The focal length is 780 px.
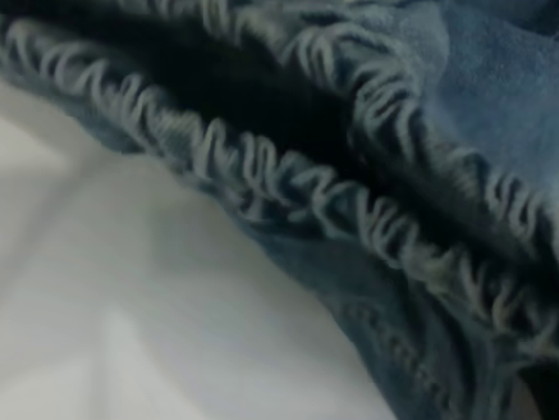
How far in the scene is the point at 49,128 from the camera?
203 millimetres

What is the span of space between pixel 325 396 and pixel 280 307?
38mm

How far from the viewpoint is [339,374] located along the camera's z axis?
25.8 cm

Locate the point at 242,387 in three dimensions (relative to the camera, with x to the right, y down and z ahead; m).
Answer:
(-0.012, 0.055, 0.241)

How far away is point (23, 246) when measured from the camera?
0.666 ft

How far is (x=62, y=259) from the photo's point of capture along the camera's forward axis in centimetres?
20.8

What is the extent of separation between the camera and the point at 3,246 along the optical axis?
0.658ft

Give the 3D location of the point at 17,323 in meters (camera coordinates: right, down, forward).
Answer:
(-0.068, 0.030, 0.205)

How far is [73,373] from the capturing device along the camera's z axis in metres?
0.214

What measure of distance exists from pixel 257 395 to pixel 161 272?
5.3 cm

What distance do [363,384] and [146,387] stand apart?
0.253ft

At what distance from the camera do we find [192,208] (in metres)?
0.224

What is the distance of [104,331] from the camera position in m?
0.216

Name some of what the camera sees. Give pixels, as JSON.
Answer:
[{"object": "gathered band", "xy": [298, 188]}]

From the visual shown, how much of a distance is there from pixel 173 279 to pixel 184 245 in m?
0.011
